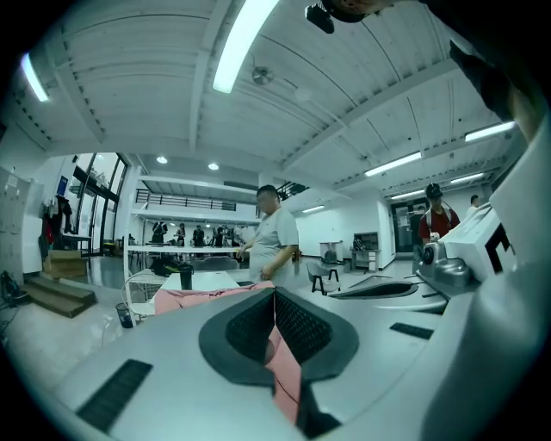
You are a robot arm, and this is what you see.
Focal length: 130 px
Find the depth of point [372, 238]. Use a full sentence.
Measured from the camera, point [372, 238] is 12.3ft away.
How far does point [349, 217] lie from the point of view of this shot? Use a full sentence.
Seen from the camera, point [349, 217] lies at a depth of 14.6ft.
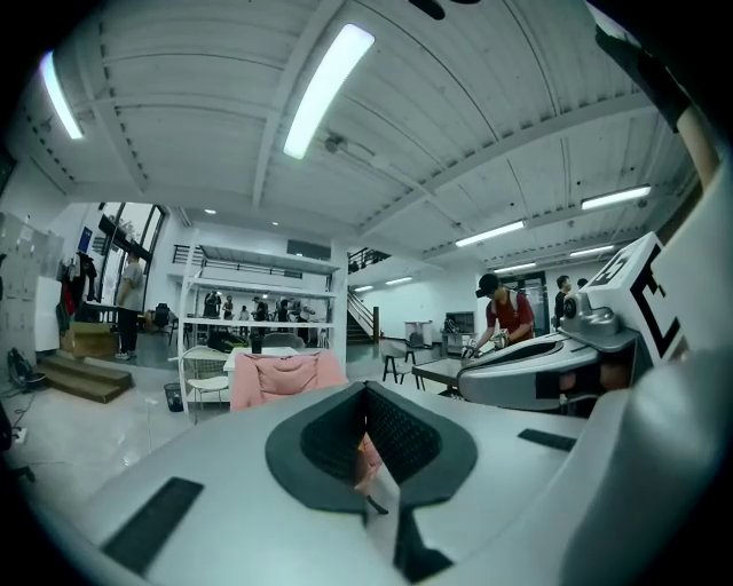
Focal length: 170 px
Find the depth of point [386, 346]. Use a full sentence.
Measured from the camera, point [386, 346] is 8.1ft away.
How far does point [456, 303] lie from the point of view of this shot? Use a full sentence.
Seen from the camera, point [456, 303] lies at a depth of 15.4ft.
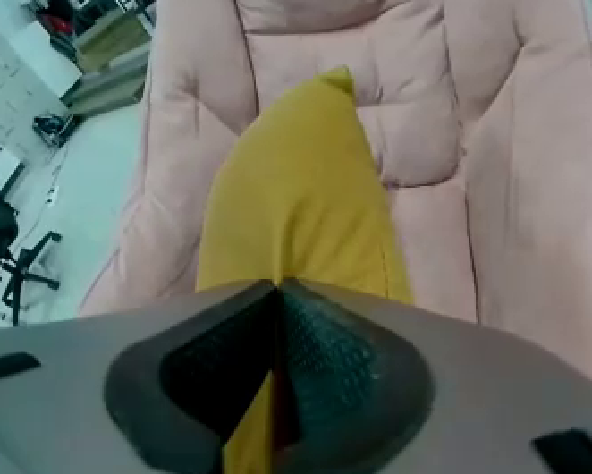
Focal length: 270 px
Find the depth of point [47, 251]. Use a full sentence.
Measured from the camera, point [47, 251] is 5.1ft away.
How far does point [517, 92] lie from the point of view of this shot? Use a full sentence.
Seen from the camera, point [517, 92] lies at a depth of 0.8ft.
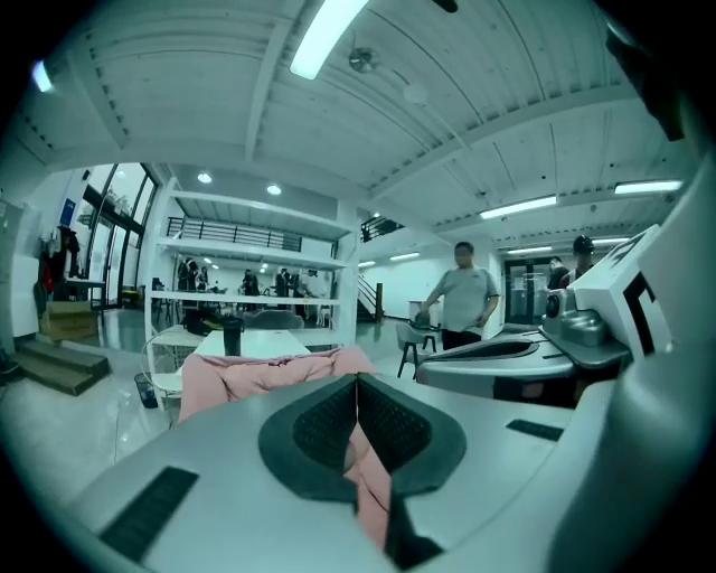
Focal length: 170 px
Find the depth of point [394, 157]. Use a full sentence.
Measured from the camera, point [394, 157] is 6.3ft away.
How far does point [500, 193] lie from the point of view of this shot? Use a full sentence.
Seen from the camera, point [500, 193] lies at a depth of 7.1ft.
